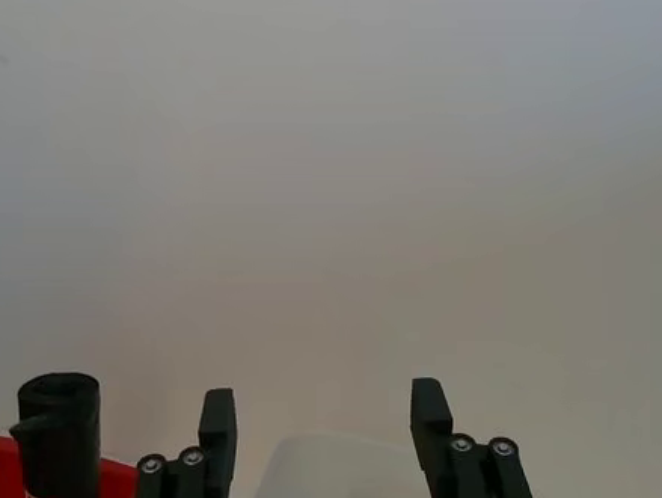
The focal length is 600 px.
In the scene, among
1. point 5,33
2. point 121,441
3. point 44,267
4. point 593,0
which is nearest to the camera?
point 593,0

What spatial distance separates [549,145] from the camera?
1.400 ft

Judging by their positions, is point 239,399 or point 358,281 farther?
point 239,399

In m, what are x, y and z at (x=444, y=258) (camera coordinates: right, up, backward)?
(0.087, -0.007, -0.461)

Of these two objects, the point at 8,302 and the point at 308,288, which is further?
the point at 8,302

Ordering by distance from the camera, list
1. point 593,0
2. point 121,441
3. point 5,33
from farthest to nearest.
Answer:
point 121,441, point 5,33, point 593,0

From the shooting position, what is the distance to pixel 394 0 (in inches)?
16.31

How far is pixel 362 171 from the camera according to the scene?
0.451 metres

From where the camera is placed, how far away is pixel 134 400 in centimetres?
53.8

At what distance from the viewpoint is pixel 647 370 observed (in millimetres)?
461

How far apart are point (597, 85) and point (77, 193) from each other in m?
0.410

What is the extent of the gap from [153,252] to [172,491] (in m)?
0.381

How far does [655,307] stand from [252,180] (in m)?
0.317

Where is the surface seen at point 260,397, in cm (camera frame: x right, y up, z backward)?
(-6.2, -12.8, -51.9)

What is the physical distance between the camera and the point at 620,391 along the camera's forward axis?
0.469 meters

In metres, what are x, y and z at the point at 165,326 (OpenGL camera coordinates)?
(-0.143, -0.067, -0.512)

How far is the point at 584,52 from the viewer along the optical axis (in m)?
0.406

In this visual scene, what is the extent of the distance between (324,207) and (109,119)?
0.616 ft

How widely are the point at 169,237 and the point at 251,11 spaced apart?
7.54 inches

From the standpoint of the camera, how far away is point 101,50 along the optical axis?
45.3 centimetres

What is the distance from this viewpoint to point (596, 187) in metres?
0.430

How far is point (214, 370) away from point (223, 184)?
164 millimetres

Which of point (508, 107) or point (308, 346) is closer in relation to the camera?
point (508, 107)
